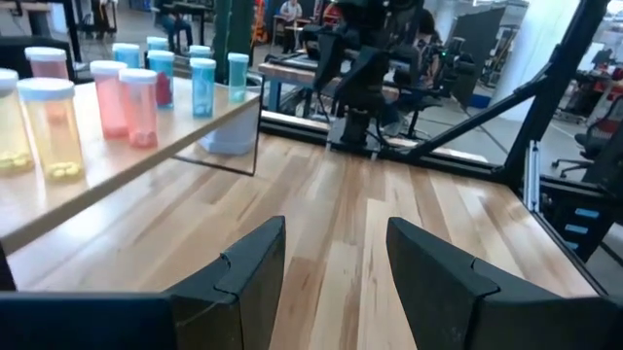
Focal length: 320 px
Would a 9.1 centimeters advance of the TCP along its approach vector fall short of the pink bottle located at (137, 79)?
Yes
is the small bottle located at (46, 92) on the gripper's right side
No
To point the jaws dead-on at the pink bottle located at (137, 79), how much should they move horizontally and vertically in the gripper frame? I need it in centimeters. Digits only. Use signs: + is left and down.
+15, -4
Give the fingertip-relative position of the white cap located at (40, 53), gripper frame. I need it in centimeters. Digits only. Count left and down and forward as positive.
+24, -6, +18
What is the distance between the camera and the small bottle located at (46, 92)? I need it in centimeters. Digits only.
18
